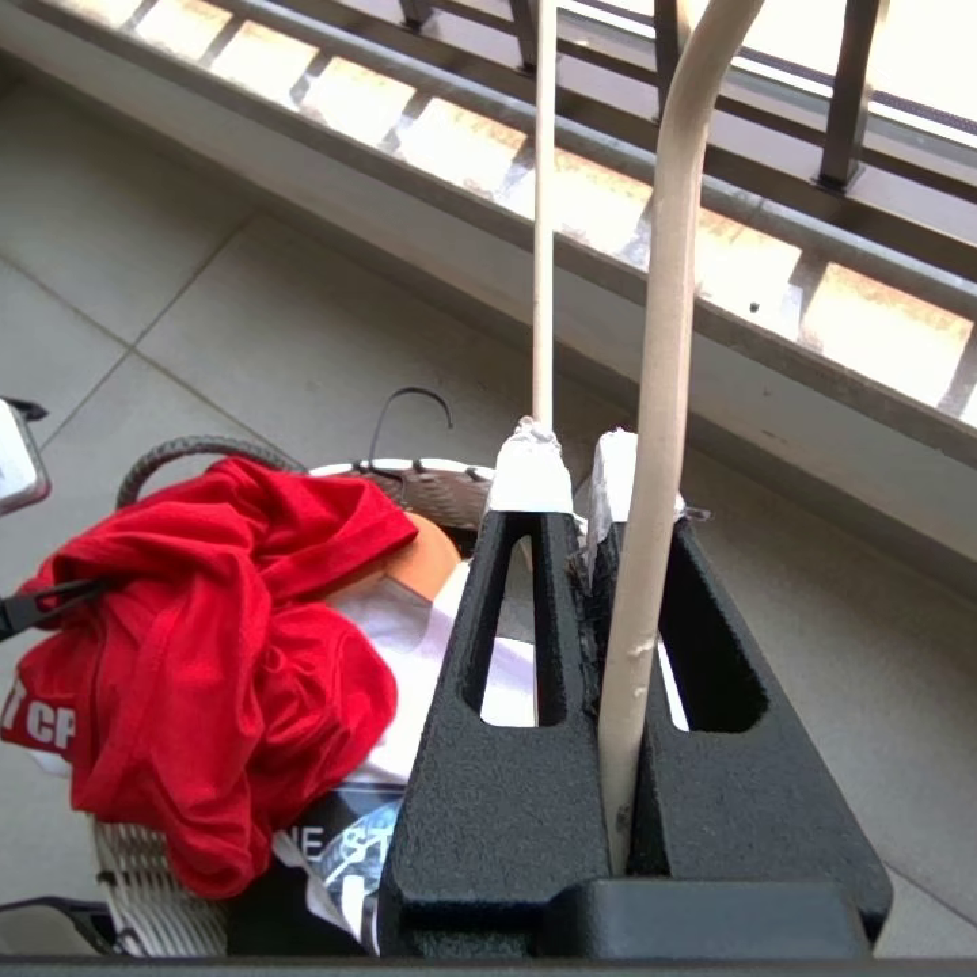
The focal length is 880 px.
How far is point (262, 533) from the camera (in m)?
0.53
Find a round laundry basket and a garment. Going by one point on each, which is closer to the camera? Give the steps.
Round laundry basket: at (170, 924), depth ~ 51.8 cm
Garment: at (206, 690), depth ~ 44.7 cm
Depths: 44.7 < 51.8
Closer to the camera: garment
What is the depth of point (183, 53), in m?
0.91
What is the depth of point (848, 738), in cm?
78.4
